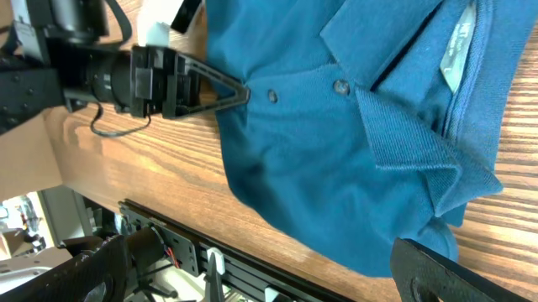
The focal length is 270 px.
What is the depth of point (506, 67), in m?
0.165
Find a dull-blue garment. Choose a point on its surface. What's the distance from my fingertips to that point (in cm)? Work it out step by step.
Where the fingertips would meet: at (265, 250), depth ~ 9.5 cm
Dull-blue garment: at (359, 148), depth ~ 23.2 cm
Ahead = object depth - fingertip depth = 23.2 - 9.5 = 13.7 cm
Right of the fingertips ~ 7.9 cm
Down from the fingertips ~ -3.7 cm
Distance = sqrt(ahead**2 + right**2 + down**2) = sqrt(13.7**2 + 7.9**2 + (-3.7)**2) = 16.2 cm
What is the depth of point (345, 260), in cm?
26.4
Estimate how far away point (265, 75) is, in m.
0.266
